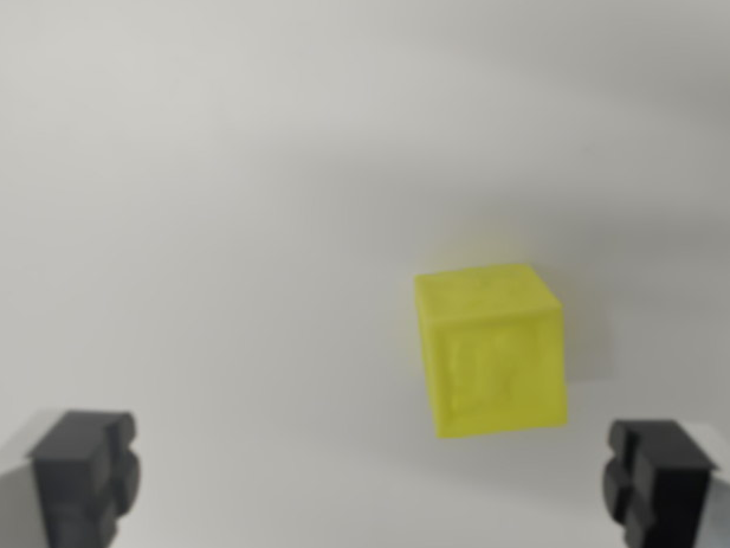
distance camera the spot at pixel 207,322
Answer in meters. Format: JSON

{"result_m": 0.292}

i need the depth for the spot at pixel 167,374
Answer in meters. Format: JSON

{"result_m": 0.300}

Find the distance between the spot at pixel 599,282 and the camera. Answer in meters. Format: JSON

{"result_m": 0.280}

Is it more than 0.4 m from the camera to the spot at pixel 335,302? Format: JSON

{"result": false}

The spot at pixel 134,89 — depth, in meters? Format: JSON

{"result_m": 0.261}

Can you tell how far the spot at pixel 21,152 is from the camera, in meters? Format: JSON

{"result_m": 0.270}

What is the depth value of the spot at pixel 348,481, in meters? Format: JSON

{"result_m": 0.316}

Say how far the spot at pixel 167,374 is from the spot at pixel 207,322. Answer in meters. Format: JSON

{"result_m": 0.035}

